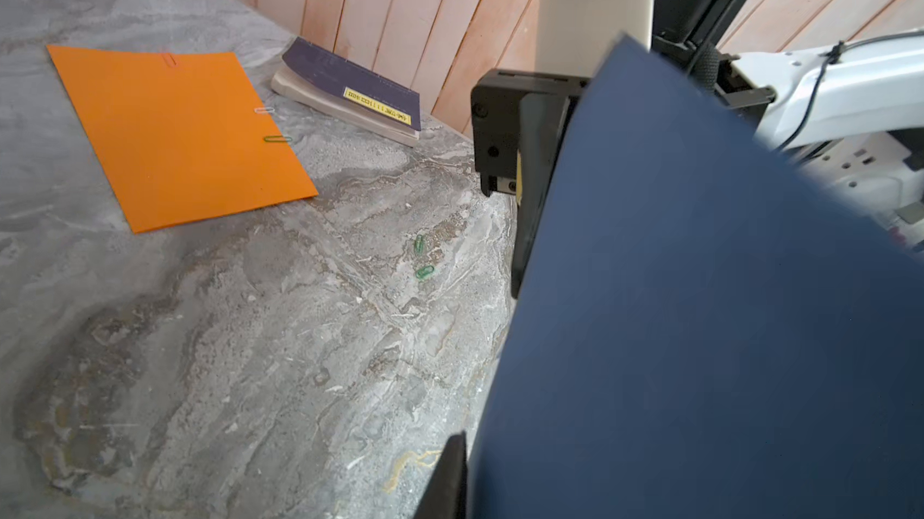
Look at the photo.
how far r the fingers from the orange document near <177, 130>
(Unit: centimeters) 42.4 cm in a straight line.
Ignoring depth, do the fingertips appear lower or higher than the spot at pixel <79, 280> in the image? The fingertips are lower in the image.
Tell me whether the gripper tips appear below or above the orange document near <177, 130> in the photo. The gripper tips appear below the orange document near <177, 130> in the photo.
